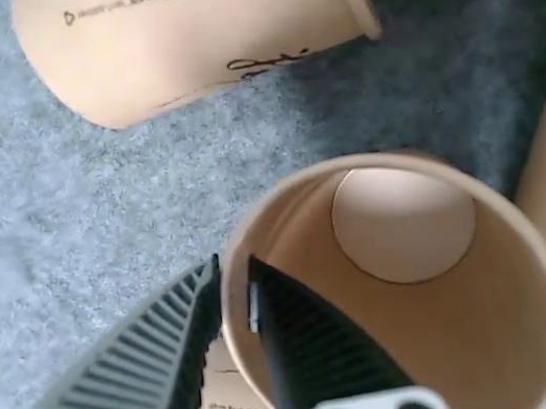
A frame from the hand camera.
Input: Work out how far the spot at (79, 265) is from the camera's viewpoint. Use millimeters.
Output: About 166mm
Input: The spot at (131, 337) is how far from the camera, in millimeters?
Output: About 95mm
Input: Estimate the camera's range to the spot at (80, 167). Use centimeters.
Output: About 14.9cm
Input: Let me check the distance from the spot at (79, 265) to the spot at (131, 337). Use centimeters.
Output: About 8.2cm
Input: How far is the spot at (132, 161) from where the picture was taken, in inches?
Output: About 5.9in
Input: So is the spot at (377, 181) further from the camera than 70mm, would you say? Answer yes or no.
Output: Yes
